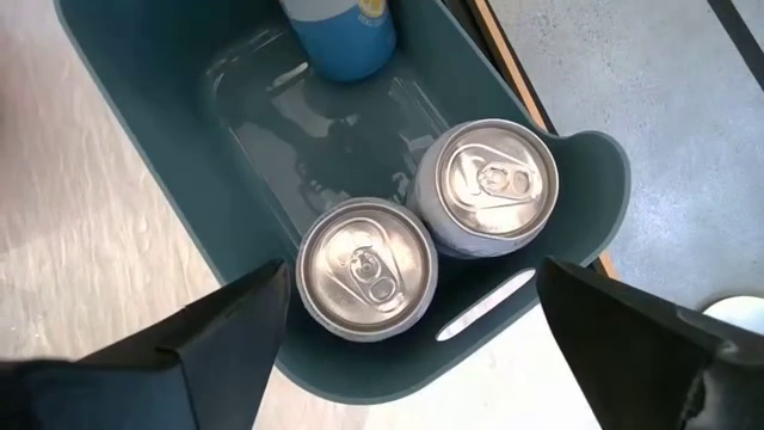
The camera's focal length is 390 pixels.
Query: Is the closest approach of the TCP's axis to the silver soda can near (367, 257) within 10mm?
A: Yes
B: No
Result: B
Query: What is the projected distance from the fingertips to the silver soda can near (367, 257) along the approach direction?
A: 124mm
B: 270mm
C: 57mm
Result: C
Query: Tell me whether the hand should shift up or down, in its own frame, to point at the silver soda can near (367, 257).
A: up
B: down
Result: B
